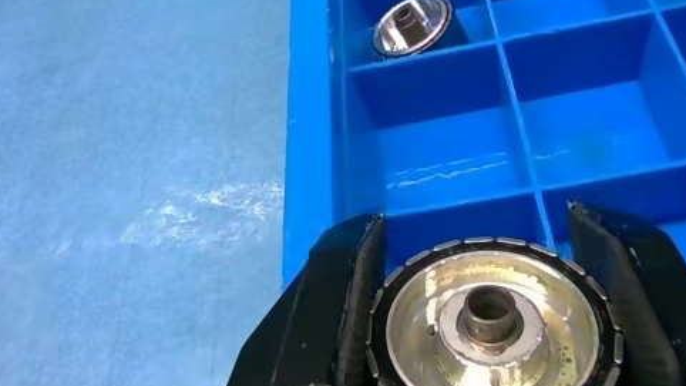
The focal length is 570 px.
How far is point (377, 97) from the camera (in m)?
0.203
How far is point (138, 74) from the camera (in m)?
0.274
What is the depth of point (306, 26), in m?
0.183
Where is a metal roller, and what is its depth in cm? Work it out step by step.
Position in the image: (494, 355)
Opposite edges: (369, 362), (621, 362)
Apparent size = 621 - 369 = 252 px
Real size: about 3.3 cm
Depth = focal length * real size / apparent size = 570 * 3.3 / 252 = 7.5 cm
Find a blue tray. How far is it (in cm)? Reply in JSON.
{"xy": [665, 60], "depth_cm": 18.1}
